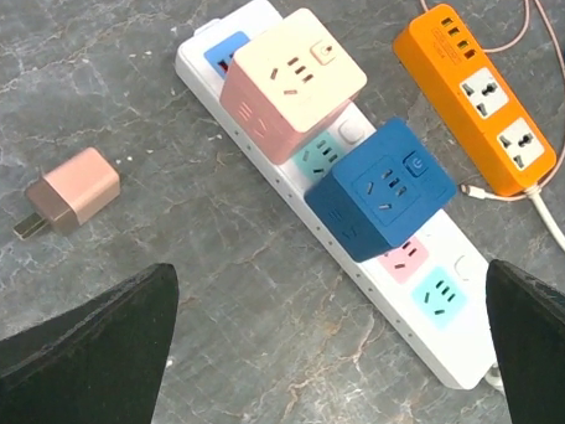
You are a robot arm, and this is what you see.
What's the along-axis gap between the gripper tips and the white power strip at column 450, row 340 (centimetres)? No need to be exact. Answer: It's 8 cm.
On which side, left or right, of the fingers is the white power strip at column 450, row 340? Answer: Right, no doubt.
